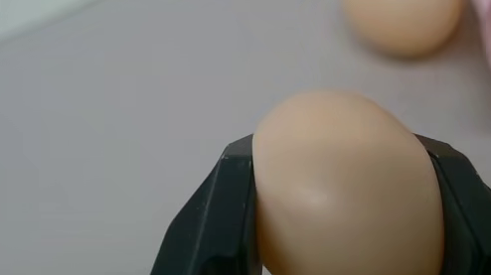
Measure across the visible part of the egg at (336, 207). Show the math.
Physical size ≈ 3.3 cm
Endpoints: (257, 211), (440, 202)
Size in pixels = √((440 - 257)² + (211 - 202)²) = 183 px
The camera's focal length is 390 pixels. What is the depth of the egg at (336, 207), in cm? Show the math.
Distance from the camera = focal length · physical size / size in pixels = 390 · 3.3 / 183 = 7.0 cm
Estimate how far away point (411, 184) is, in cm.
6.9
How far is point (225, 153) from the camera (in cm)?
8.1
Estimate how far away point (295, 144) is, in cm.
7.4
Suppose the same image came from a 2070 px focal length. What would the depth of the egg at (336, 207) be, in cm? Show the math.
Distance from the camera = focal length · physical size / size in pixels = 2070 · 3.3 / 183 = 37.3 cm
